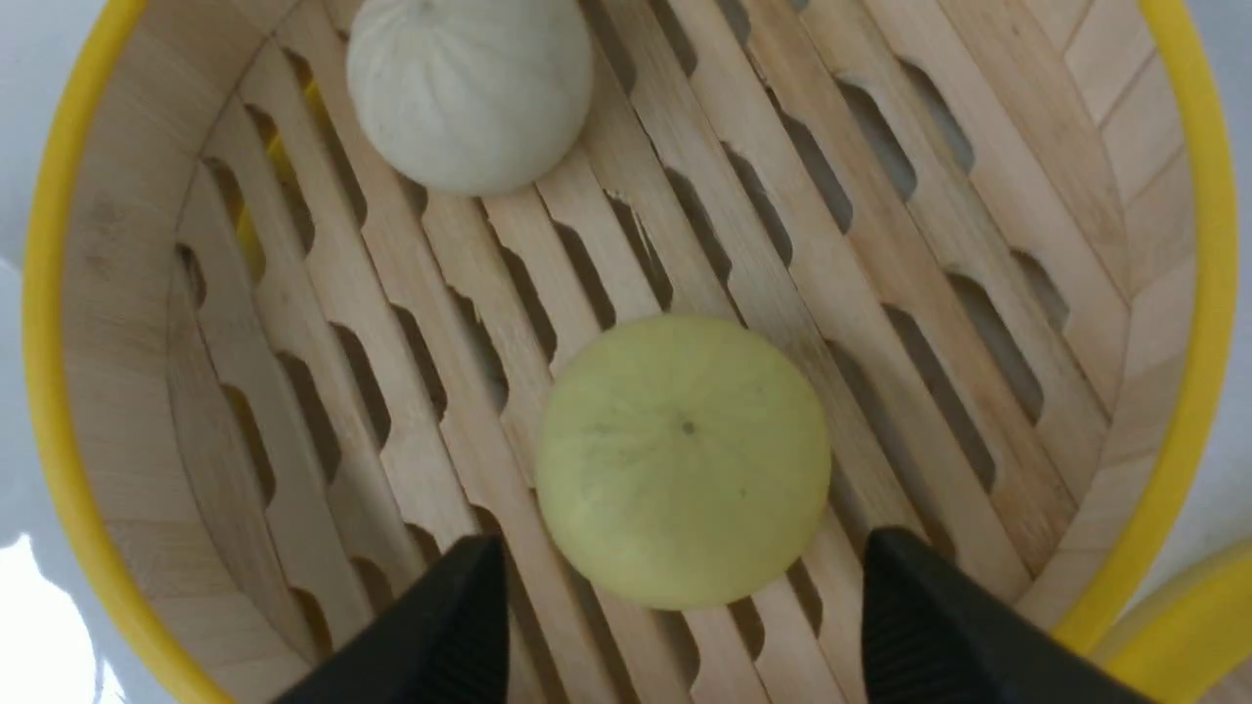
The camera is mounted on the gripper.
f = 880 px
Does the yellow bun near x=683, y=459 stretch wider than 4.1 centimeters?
Yes
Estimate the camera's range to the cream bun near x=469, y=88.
Measured from the camera, the cream bun near x=469, y=88 is 17.8 centimeters away.
